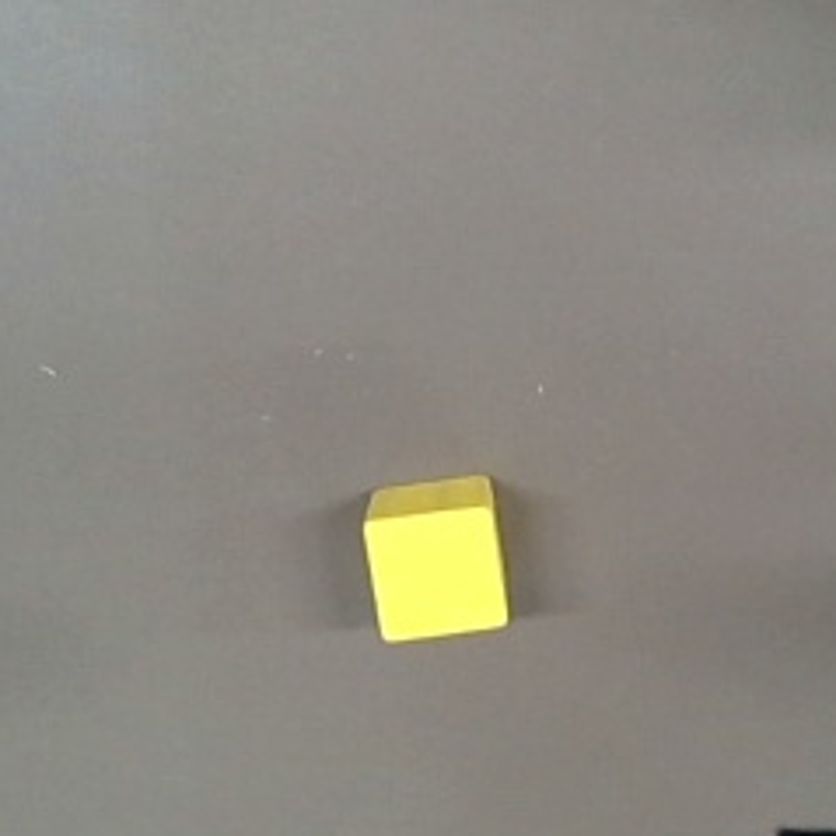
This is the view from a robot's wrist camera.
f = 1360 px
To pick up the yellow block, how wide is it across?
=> around 4.8 cm
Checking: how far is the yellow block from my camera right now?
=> around 51.1 cm
